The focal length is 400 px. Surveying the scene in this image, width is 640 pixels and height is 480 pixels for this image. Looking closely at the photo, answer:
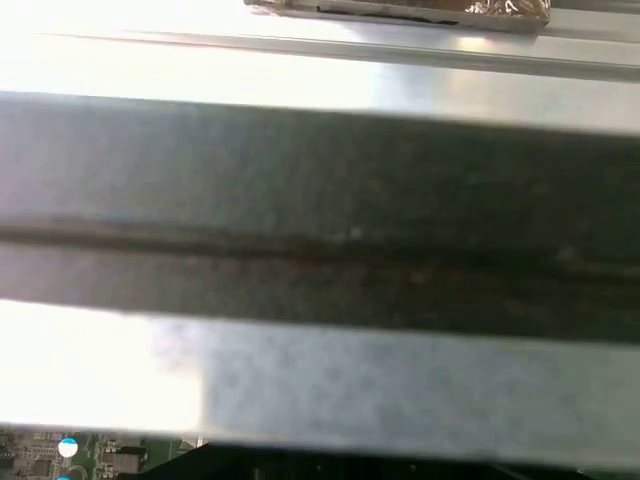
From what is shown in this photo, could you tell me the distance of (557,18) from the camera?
0.684 ft

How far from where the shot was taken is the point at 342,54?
0.207 metres

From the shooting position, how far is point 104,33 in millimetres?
206

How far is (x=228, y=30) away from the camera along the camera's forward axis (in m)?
0.207

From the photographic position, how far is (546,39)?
20.8cm

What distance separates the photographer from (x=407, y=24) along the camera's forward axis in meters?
0.208

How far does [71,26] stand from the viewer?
206mm

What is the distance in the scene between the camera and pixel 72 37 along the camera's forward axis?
20.8 centimetres

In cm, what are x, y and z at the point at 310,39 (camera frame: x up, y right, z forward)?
(10.8, -0.4, 20.7)

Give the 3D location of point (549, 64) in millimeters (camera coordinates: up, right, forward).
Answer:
(95, 122, 207)

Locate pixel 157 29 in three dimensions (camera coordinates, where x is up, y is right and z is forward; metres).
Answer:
(0.113, -0.084, 0.206)

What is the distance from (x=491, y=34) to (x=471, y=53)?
0.61 inches

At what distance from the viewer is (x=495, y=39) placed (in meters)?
0.207
